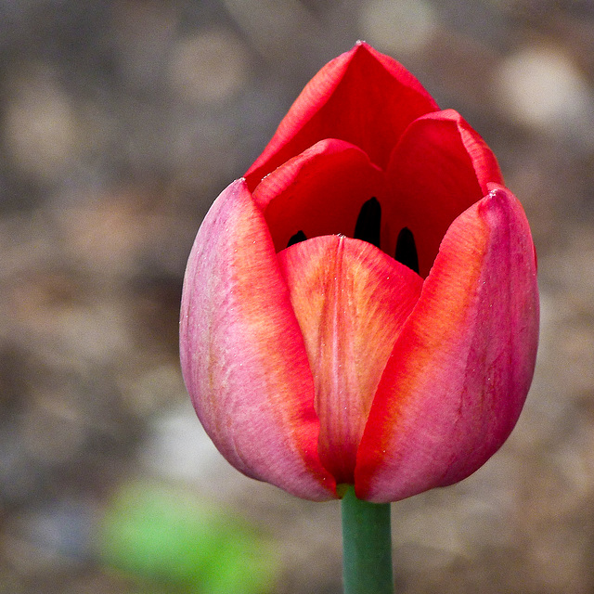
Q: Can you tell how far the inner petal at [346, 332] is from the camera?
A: 16.8 cm
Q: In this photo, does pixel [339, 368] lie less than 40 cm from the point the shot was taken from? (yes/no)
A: yes
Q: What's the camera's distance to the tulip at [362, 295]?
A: 16.8 cm
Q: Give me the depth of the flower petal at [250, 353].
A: 16.6 cm
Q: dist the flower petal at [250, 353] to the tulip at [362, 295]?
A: 1.7 cm
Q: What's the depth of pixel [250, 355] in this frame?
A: 16.6 cm
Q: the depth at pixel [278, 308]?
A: 16.6 cm
